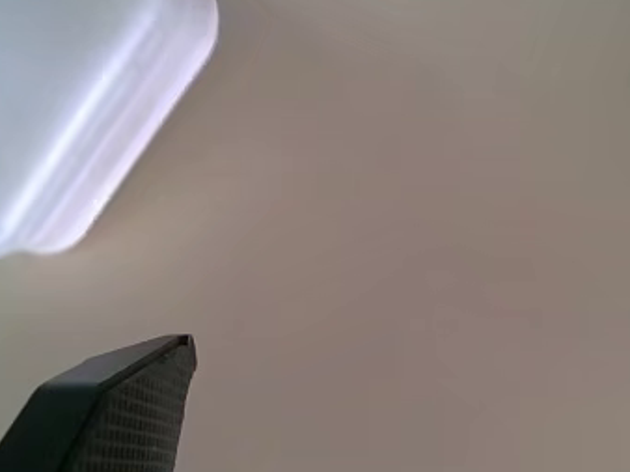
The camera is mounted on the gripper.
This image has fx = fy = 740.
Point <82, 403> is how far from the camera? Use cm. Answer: 7.3 cm.
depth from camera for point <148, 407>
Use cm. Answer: 8.7 cm.
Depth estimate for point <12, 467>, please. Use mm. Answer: 66 mm.
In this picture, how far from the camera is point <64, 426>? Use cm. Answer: 7.0 cm.
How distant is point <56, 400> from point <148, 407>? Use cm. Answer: 1.3 cm.
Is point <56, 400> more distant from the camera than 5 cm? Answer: Yes.
